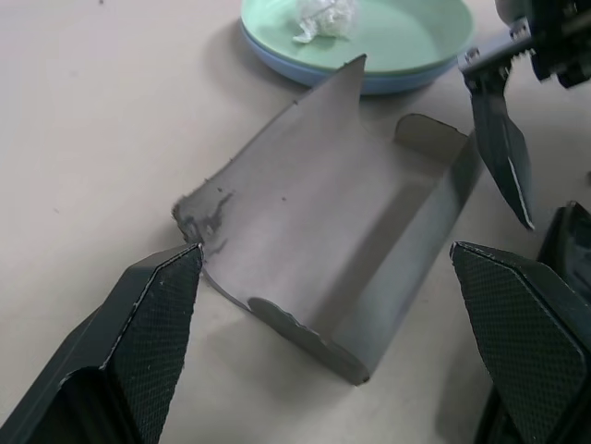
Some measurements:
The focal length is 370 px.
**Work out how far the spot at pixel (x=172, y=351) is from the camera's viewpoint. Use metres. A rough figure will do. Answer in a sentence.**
Along the camera's viewing axis, the spot at pixel (x=172, y=351) is 0.08m out.

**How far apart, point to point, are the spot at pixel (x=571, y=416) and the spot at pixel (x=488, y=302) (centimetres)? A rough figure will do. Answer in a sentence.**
The spot at pixel (x=571, y=416) and the spot at pixel (x=488, y=302) are 3cm apart.

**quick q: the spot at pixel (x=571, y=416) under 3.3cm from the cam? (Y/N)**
N

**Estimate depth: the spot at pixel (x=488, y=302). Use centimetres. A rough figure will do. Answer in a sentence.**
The distance from the camera to the spot at pixel (x=488, y=302) is 8cm.

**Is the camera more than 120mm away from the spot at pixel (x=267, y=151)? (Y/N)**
Y

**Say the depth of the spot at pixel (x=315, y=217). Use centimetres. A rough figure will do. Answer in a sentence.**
Looking through the camera, the spot at pixel (x=315, y=217) is about 20cm away.

